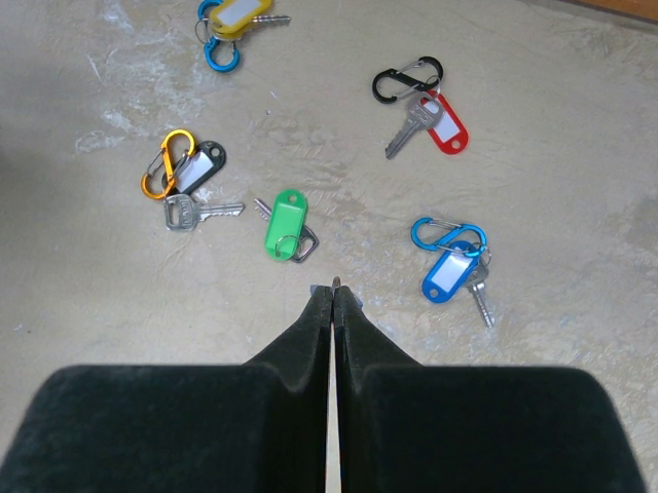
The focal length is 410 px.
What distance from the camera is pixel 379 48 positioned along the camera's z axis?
0.282 m

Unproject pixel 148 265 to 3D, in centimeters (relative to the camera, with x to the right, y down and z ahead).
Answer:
(-12.7, 0.9, 27.3)

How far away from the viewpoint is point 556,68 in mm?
287

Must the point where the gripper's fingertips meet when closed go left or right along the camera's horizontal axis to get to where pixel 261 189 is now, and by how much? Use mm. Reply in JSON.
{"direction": "left", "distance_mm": 50}

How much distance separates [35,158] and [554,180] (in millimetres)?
361

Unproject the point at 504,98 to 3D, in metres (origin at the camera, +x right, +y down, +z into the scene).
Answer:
(0.120, -0.109, 0.285)

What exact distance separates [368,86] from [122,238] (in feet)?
0.652

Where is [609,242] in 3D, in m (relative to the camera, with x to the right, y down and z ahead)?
(0.196, -0.006, 0.287)

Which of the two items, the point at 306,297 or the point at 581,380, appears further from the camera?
the point at 306,297

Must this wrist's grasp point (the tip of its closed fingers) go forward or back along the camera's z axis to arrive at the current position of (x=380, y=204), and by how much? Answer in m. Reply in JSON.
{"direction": "forward", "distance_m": 0.131}

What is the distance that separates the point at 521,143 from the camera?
0.285 metres

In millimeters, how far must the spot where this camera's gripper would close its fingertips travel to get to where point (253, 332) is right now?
143

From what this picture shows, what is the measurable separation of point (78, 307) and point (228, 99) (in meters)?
0.175

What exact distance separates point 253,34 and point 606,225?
28.4cm

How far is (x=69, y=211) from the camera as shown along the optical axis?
10.68 inches

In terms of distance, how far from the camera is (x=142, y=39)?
0.902 feet

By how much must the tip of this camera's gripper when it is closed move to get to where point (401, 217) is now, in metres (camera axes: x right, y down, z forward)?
(0.047, -0.040, 0.131)

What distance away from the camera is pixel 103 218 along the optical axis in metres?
0.272

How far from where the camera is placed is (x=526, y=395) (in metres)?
0.033

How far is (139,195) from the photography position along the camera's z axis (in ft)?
0.897

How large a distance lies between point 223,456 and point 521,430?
0.023 meters

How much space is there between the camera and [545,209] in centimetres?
28.5

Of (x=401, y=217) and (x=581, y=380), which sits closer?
(x=581, y=380)

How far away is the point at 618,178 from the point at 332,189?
20.6cm

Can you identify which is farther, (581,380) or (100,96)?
(100,96)
